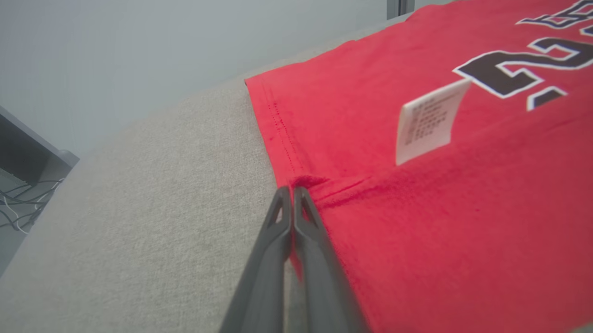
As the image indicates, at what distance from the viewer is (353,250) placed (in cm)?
9.3

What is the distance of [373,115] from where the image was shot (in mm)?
144

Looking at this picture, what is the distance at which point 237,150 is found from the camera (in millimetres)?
170

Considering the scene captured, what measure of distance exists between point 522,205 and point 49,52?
2.539 feet

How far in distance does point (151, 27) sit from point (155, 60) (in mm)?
68

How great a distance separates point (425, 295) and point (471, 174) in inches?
2.30

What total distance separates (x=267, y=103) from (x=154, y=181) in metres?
0.110

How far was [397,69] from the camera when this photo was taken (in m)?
0.168

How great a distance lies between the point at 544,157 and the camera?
9.6cm

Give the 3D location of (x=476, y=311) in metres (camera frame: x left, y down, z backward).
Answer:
(-0.059, 0.044, -0.071)

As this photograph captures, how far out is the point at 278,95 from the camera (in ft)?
0.621

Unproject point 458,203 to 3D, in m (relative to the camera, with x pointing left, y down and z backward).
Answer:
(-0.068, 0.011, -0.094)

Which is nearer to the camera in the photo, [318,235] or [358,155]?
[318,235]

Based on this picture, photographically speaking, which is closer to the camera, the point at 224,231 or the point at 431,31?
the point at 224,231

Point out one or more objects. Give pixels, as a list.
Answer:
- white care label (428, 120)

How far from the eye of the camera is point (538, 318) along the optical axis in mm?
68

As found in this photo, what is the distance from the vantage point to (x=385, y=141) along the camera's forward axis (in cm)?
12.8

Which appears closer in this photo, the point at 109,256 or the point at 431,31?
the point at 109,256
